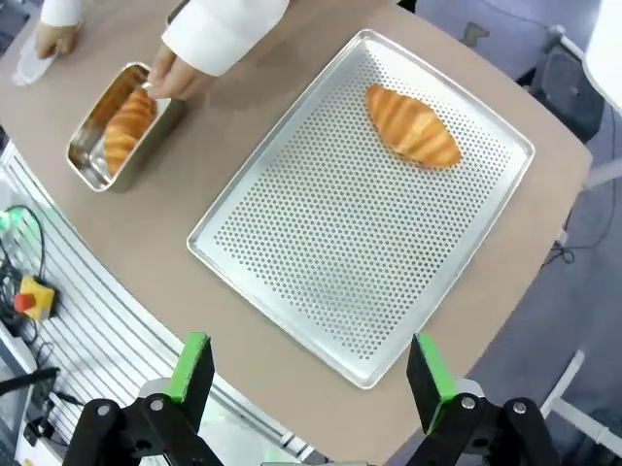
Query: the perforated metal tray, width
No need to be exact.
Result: 31 cm
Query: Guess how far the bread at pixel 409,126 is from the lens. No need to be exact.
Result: 40 cm
